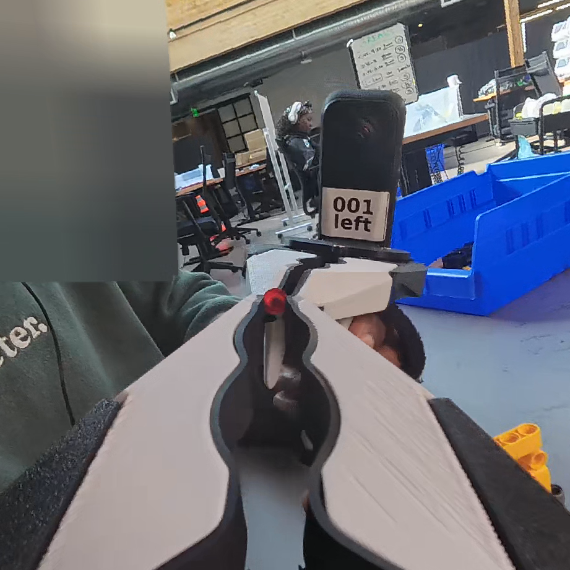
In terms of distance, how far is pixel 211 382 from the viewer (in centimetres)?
9.7

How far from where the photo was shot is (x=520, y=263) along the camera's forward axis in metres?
0.507

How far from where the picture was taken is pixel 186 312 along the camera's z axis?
0.442 meters

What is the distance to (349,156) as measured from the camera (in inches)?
11.38

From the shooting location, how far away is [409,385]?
9.8 centimetres

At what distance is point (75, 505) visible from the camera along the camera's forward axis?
0.070 metres

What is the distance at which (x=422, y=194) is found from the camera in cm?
69.5
